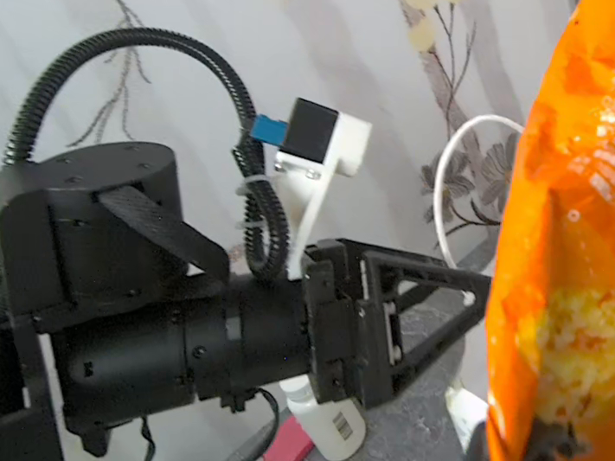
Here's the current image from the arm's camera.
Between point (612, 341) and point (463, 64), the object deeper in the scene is point (463, 64).
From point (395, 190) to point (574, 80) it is 0.678 m.
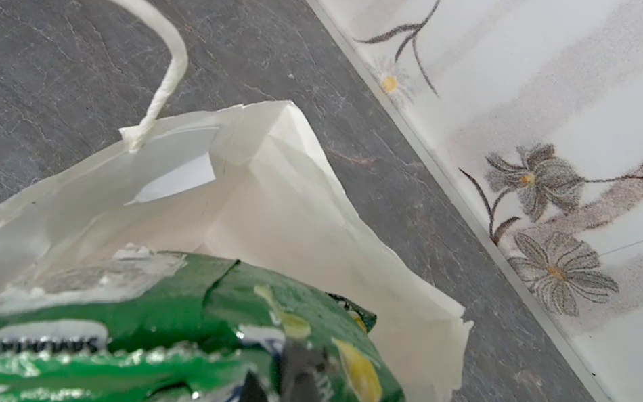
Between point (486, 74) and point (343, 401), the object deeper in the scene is point (486, 74).
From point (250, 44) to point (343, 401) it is 0.497 m.
